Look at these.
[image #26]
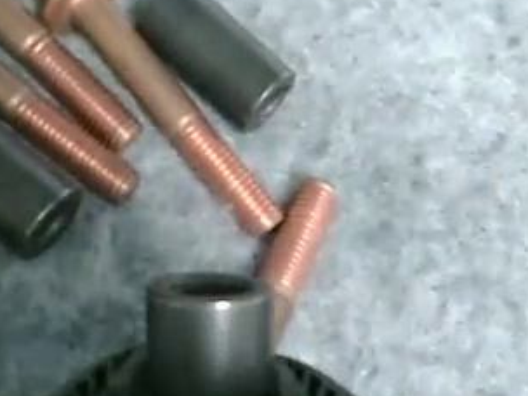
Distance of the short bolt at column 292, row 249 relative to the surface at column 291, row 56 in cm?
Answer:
5.1
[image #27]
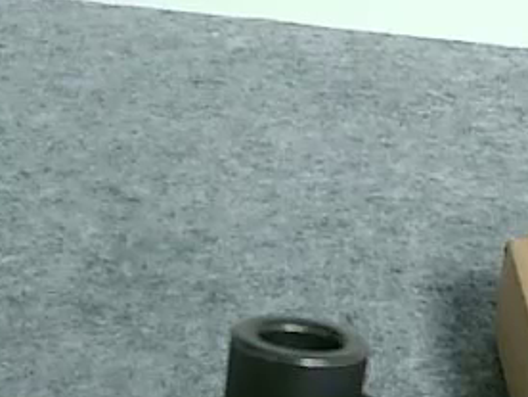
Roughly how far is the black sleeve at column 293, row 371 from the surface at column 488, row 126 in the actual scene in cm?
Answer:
28.9
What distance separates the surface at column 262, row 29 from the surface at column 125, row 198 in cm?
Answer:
15.1
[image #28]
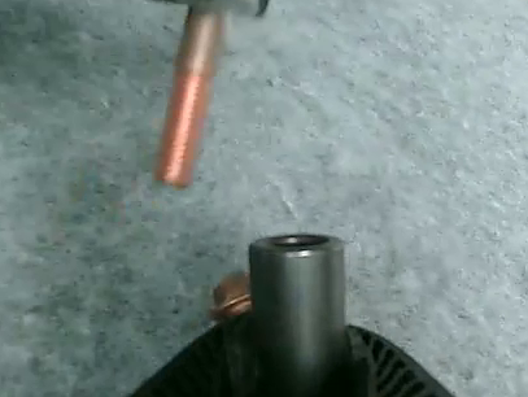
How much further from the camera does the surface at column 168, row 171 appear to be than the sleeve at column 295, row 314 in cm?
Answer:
2.8
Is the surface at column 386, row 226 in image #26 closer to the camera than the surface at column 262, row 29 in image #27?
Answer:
Yes
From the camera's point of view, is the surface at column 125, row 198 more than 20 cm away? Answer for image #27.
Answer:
Yes
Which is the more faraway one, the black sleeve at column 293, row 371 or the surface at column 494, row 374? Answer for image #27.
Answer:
surface at column 494, row 374
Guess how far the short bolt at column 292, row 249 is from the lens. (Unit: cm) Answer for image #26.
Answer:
16.0
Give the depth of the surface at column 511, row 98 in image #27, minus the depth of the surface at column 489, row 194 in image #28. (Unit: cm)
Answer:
12.4
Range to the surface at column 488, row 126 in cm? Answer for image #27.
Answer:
37.8
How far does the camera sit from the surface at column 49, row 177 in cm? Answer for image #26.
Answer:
14.5
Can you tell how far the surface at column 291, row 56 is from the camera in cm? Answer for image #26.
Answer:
18.6
